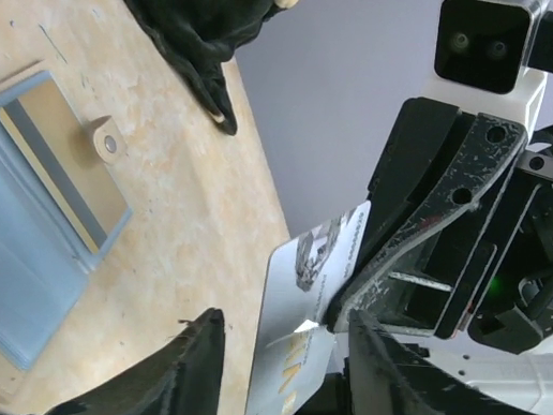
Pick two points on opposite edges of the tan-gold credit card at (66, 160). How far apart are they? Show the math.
Actual size ≈ 8.4 cm
Endpoints: (23, 95), (113, 229)
Size in pixels = √((113 - 23)² + (229 - 95)²) = 161 px
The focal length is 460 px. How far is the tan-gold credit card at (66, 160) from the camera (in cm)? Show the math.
Distance = focal length × actual size / size in pixels = 460 × 8.4 / 161 = 24.0 cm
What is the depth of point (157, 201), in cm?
34.8
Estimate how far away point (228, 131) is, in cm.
50.4
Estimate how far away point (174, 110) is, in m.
0.41
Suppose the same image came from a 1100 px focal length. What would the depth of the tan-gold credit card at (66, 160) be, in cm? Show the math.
Distance = focal length × actual size / size in pixels = 1100 × 8.4 / 161 = 57.4 cm
